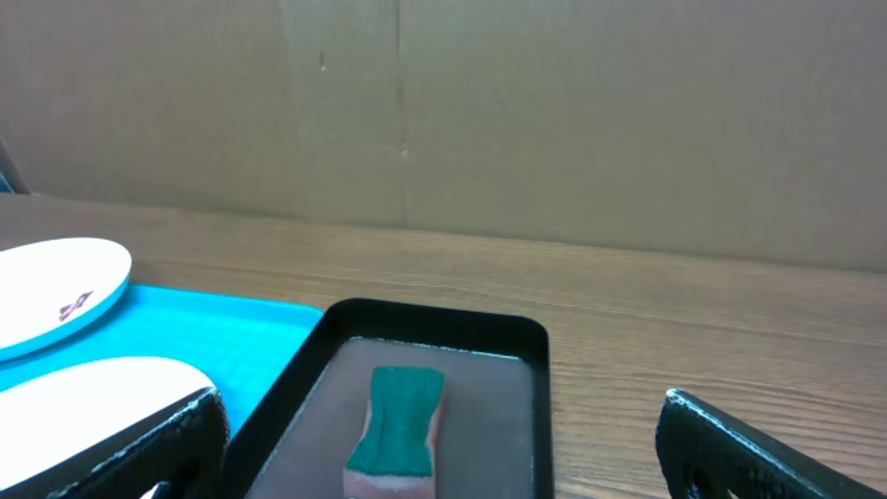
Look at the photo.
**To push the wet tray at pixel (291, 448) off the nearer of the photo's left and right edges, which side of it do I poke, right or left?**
right

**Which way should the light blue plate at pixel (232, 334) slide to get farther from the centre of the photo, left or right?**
left

